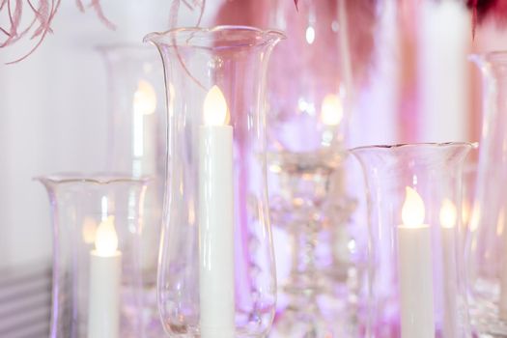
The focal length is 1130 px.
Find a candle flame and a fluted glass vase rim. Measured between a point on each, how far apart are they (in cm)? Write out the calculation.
Candle flame: at (106, 238), depth ≈ 84.1 cm
Fluted glass vase rim: at (195, 33), depth ≈ 79.1 cm
Difference across the image ≈ 16.2 cm
Depth difference = 84.1 - 79.1 = 5.0 cm
Distance = sqrt(difference across the image^2 + depth difference^2) = sqrt(16.2^2 + 5.0^2) = 17.0 cm
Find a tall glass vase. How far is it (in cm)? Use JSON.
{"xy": [138, 133], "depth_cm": 110.8}
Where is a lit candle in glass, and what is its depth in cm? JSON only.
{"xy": [144, 128], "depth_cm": 111.0}
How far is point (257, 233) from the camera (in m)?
0.811
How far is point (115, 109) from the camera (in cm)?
113.8
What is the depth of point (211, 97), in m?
0.786
